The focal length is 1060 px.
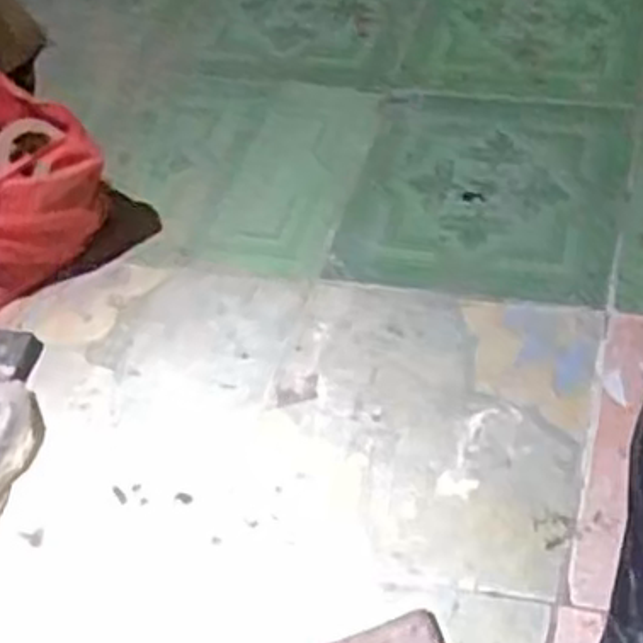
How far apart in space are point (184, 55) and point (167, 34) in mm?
45

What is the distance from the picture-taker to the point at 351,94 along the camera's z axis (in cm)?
165.7

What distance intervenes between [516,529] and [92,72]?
1018 millimetres

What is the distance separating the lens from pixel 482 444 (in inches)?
48.07

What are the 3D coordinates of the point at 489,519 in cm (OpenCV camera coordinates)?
(18.6, 22.0, 116.3)

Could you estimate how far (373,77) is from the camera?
65.80 inches

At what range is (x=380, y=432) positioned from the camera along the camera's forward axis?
126.2cm

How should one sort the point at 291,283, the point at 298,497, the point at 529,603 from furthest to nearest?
the point at 291,283, the point at 298,497, the point at 529,603

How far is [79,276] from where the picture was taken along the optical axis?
1.493 metres

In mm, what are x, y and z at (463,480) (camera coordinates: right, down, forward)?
(162, 181, 1198)

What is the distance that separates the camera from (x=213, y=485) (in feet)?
4.122

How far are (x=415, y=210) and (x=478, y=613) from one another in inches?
23.91

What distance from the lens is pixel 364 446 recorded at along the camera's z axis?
124.9 cm

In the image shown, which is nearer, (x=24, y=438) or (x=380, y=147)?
(x=24, y=438)

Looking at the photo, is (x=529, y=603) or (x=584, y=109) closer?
(x=529, y=603)

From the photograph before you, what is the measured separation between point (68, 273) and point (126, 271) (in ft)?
0.296

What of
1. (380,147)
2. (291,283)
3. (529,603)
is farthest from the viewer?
(380,147)

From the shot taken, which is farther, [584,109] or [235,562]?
[584,109]

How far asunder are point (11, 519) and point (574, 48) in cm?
104.6

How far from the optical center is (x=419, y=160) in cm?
154.2

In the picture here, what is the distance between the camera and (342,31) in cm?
171.8

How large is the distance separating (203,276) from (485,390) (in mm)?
443

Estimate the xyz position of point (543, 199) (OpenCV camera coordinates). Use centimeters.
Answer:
(30.8, -16.9, 144.4)
